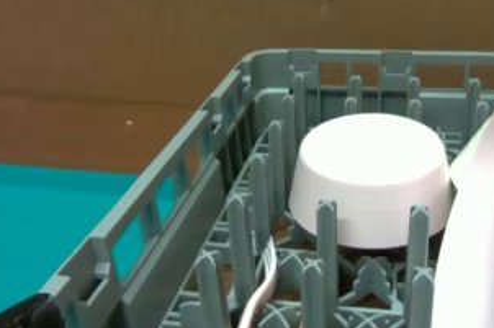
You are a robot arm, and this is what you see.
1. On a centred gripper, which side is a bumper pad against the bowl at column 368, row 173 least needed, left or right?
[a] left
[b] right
a
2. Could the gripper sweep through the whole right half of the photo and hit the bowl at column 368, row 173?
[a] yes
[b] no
a
